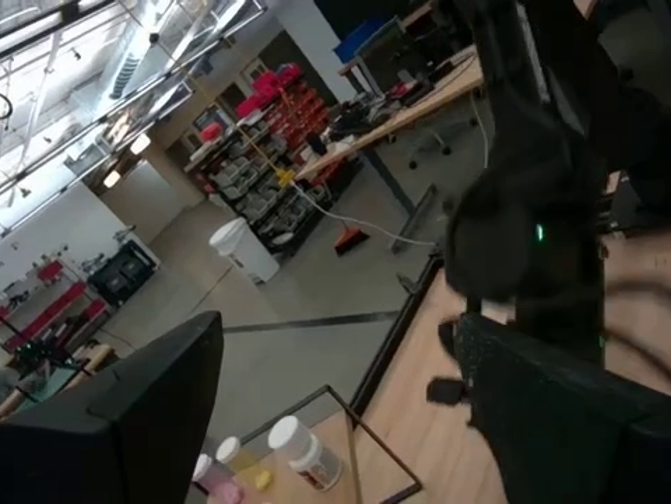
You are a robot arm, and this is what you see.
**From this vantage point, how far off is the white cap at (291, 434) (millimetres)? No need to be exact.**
389 millimeters.

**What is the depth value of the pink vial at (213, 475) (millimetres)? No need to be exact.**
458 millimeters.

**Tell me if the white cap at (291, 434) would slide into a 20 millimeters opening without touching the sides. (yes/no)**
No.

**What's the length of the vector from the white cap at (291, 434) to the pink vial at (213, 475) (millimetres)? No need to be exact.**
127 millimeters.

